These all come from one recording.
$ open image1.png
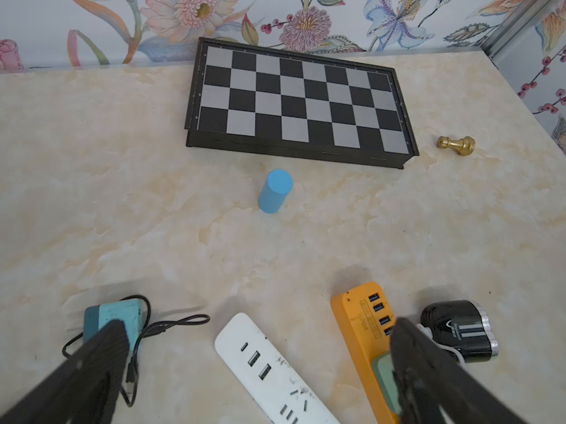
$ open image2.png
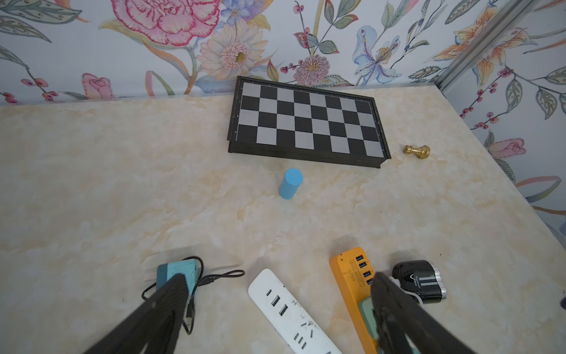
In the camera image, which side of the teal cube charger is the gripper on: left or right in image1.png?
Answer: right
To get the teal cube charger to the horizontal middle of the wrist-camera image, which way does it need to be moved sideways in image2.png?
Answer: right
